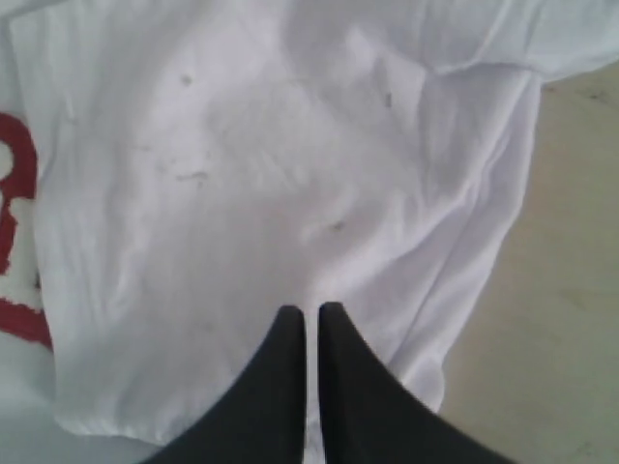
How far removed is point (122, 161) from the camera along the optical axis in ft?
0.597

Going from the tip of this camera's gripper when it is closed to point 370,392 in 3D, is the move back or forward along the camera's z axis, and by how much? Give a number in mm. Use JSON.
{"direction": "back", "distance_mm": 43}

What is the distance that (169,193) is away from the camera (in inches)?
7.22

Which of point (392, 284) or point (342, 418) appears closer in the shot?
point (342, 418)

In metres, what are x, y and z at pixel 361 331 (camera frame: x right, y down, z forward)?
(0.017, 0.039, 0.157)

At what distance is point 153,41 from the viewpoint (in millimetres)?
177

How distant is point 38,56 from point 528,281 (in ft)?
0.658

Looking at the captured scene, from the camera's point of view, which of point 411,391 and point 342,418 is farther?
point 411,391

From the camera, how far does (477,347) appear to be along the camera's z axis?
16.0 centimetres

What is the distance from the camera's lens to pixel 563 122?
157 millimetres

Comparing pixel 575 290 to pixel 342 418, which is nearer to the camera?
pixel 342 418

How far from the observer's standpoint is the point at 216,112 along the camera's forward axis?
0.180 meters

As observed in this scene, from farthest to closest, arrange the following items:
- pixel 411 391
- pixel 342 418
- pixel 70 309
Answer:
1. pixel 70 309
2. pixel 411 391
3. pixel 342 418

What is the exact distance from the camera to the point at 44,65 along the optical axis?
19.0 cm

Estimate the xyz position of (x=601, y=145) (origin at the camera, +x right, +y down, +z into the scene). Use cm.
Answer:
(9.4, -2.1, 15.5)

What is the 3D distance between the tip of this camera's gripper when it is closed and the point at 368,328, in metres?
0.041

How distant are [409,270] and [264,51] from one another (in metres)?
0.094

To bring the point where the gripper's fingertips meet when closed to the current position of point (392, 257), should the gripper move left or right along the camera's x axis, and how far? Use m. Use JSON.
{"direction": "right", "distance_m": 0.027}

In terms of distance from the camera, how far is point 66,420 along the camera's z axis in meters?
0.180

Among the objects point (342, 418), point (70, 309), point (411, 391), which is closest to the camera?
point (342, 418)

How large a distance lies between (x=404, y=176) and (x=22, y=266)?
0.159m

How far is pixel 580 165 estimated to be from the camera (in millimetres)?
156

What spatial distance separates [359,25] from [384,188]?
0.189 ft

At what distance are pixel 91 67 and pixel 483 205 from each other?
0.154 metres

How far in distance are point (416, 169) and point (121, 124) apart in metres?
0.110

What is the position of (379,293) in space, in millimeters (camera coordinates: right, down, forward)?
(24, 27, 160)

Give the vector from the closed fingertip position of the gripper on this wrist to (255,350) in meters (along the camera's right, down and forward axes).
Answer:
(-0.020, 0.014, 0.045)
